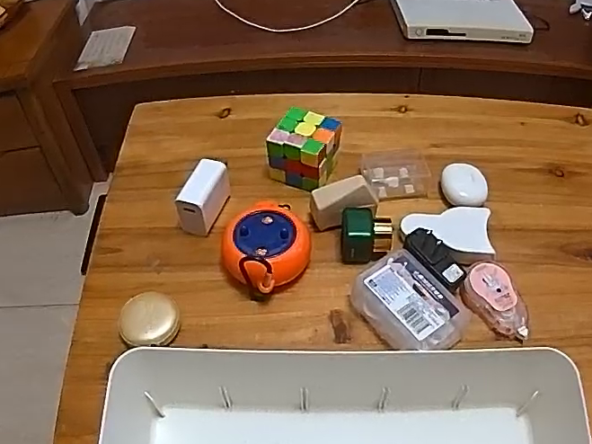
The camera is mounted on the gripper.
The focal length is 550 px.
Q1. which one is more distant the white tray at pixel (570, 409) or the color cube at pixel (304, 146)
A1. color cube

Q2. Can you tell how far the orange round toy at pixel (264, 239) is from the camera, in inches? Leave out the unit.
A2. 19.5

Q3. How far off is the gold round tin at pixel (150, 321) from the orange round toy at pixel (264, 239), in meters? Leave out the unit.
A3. 0.128

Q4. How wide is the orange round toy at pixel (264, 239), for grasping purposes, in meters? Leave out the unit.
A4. 0.084

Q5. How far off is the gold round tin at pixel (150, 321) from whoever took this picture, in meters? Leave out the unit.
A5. 0.486

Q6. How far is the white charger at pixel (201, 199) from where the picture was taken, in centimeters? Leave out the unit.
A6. 51.5

